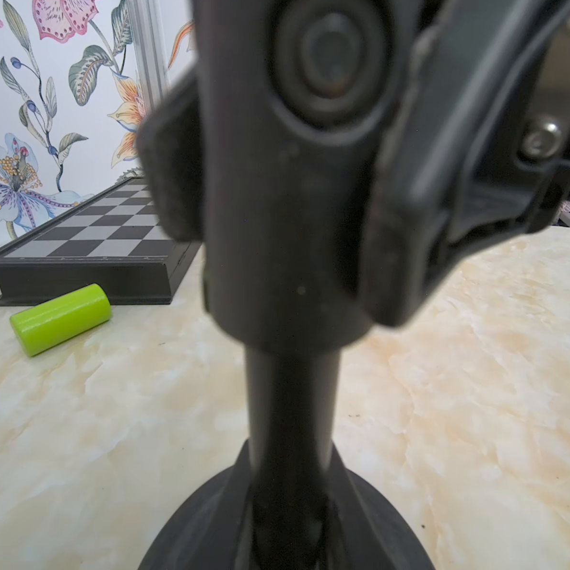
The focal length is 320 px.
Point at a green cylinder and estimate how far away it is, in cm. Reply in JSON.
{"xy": [61, 318], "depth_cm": 23.1}
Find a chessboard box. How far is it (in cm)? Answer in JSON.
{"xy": [93, 244], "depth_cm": 30.5}
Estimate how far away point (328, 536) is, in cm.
7.0
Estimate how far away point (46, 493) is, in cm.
15.2
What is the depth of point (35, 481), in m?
0.16
